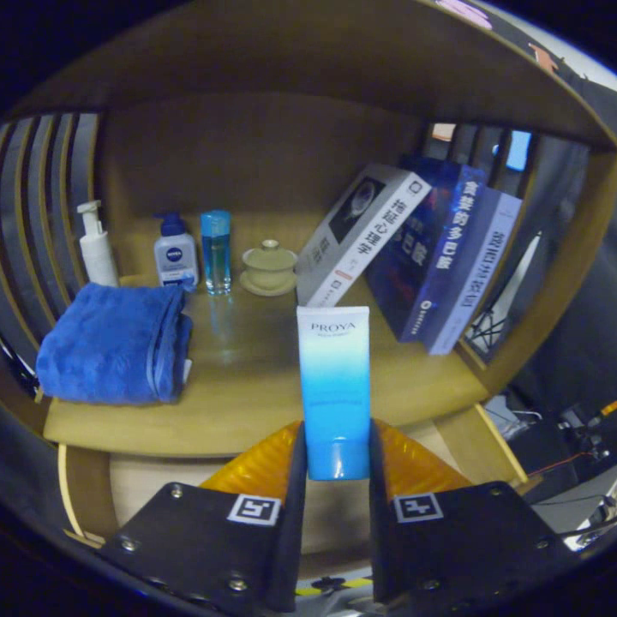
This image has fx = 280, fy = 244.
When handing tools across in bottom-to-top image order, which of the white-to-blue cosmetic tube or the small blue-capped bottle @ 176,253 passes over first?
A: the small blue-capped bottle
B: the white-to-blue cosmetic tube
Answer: B: the white-to-blue cosmetic tube
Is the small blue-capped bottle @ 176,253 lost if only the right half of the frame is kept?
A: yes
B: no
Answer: A: yes
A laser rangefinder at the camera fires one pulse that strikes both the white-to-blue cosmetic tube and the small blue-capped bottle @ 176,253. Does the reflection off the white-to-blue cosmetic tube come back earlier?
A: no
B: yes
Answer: B: yes
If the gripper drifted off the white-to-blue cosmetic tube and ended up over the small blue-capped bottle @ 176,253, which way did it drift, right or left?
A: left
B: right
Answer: A: left
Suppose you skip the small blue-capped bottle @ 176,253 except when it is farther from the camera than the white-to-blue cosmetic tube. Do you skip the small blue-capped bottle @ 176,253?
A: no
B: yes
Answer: A: no
